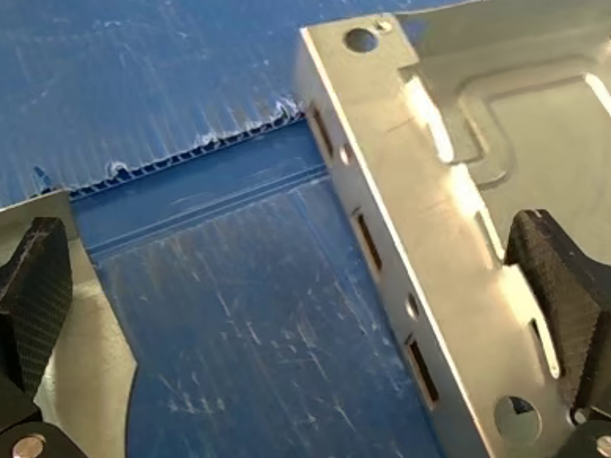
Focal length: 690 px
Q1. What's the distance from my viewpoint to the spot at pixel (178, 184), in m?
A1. 0.172 meters

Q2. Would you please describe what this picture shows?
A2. Two black gripper fingers are seen at the sides of the view, with sheet-metal parts resting on a scuffed blue surface that has a ragged edge.

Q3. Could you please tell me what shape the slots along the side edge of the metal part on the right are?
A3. The slots are narrow, elongated rectangles.

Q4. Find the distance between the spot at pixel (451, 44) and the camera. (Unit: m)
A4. 0.195 meters

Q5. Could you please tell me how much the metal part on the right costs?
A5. Sorry, the photo can't tell me that.

